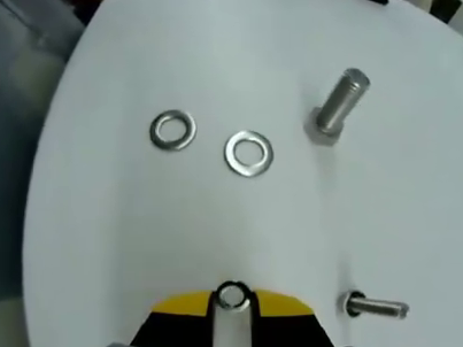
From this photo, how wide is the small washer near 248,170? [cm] approximately 3.5 centimetres
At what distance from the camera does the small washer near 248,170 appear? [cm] approximately 16.9 centimetres
